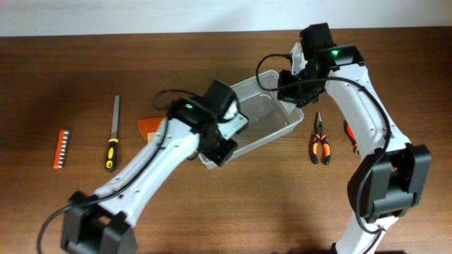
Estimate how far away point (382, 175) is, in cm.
45.9
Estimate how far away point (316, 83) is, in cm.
67.2
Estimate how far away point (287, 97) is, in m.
0.747
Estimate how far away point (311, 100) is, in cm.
76.4
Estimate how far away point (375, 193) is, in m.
0.475
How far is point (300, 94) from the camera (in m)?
0.735
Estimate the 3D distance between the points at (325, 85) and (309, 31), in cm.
13.8
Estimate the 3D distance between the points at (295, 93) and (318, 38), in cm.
14.0
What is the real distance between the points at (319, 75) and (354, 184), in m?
0.210
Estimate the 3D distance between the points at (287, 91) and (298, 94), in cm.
2.5
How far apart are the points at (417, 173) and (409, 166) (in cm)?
3.3
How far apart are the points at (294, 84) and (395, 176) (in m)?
0.305
